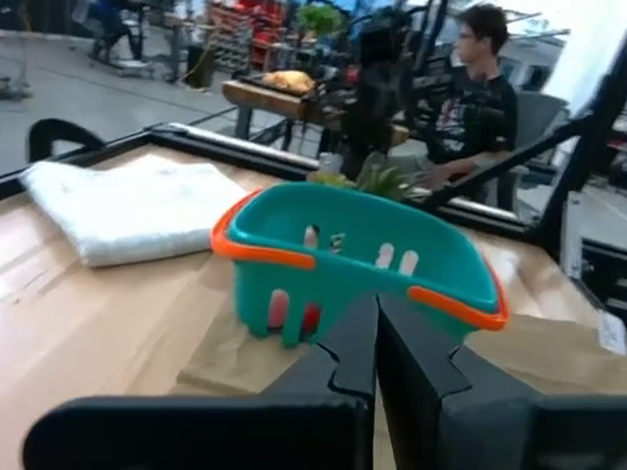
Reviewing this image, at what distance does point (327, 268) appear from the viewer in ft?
0.95

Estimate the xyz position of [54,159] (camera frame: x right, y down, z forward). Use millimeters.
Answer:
(-321, -93, 548)

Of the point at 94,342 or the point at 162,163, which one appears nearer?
the point at 94,342

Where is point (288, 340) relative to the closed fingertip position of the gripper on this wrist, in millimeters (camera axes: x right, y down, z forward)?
(-38, 64, 233)

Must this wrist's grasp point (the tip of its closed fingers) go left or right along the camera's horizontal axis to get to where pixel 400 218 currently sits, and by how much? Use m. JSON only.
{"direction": "right", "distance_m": 0.071}

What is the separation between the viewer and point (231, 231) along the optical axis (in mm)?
312

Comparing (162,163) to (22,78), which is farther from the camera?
(22,78)

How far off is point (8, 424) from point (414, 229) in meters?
0.34

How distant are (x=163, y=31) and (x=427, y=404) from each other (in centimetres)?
598.6

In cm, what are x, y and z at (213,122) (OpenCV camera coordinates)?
(-97.7, -111.4, 426.2)

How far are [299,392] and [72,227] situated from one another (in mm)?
405

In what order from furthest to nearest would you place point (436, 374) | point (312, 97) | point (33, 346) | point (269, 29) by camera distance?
1. point (269, 29)
2. point (312, 97)
3. point (33, 346)
4. point (436, 374)

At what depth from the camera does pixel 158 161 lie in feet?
2.27

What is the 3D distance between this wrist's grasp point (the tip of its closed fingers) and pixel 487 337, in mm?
362

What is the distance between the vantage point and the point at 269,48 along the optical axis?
4985mm

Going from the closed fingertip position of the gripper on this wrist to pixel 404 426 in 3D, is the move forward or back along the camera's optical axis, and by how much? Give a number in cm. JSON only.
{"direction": "back", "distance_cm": 3.2}

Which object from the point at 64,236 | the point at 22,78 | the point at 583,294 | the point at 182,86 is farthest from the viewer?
the point at 182,86

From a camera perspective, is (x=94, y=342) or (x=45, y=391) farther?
(x=94, y=342)

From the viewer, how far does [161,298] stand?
372mm

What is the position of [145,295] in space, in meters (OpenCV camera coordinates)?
(-0.143, 0.052, 0.371)

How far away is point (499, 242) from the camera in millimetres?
700

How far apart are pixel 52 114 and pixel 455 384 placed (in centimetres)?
403.0

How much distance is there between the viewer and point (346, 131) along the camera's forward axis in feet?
2.28

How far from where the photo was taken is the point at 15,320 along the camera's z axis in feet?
1.03

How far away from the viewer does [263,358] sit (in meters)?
0.33

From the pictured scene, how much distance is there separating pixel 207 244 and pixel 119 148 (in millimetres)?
314

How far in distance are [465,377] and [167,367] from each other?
28.0cm
